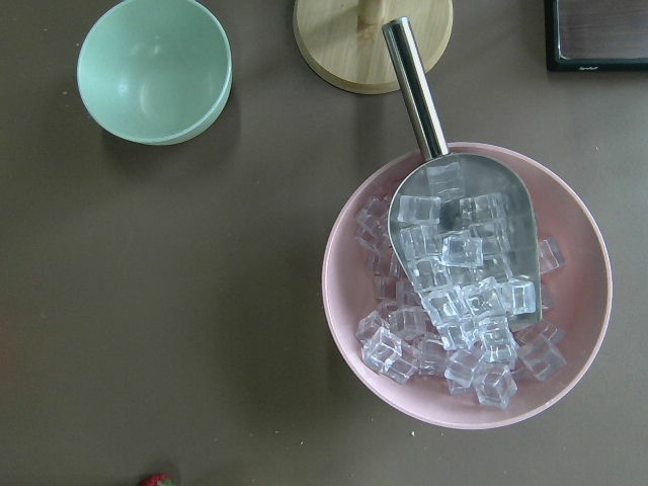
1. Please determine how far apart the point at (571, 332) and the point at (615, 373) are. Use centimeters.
It's about 10.5 centimetres.
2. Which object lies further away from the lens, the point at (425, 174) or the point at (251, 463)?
The point at (251, 463) is further away.
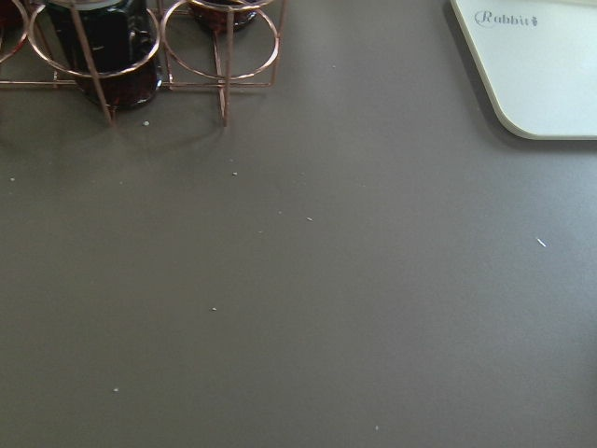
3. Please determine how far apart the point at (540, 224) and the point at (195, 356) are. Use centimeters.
It's about 31.2 centimetres.
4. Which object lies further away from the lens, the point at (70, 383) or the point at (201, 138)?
The point at (201, 138) is further away.
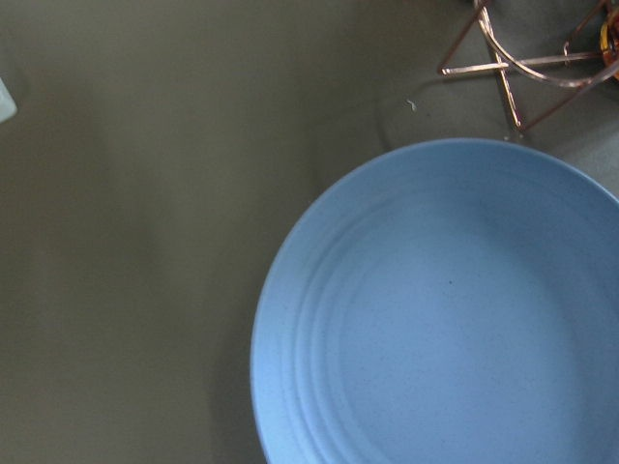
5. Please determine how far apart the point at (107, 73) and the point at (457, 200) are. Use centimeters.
It's about 21.4 centimetres.
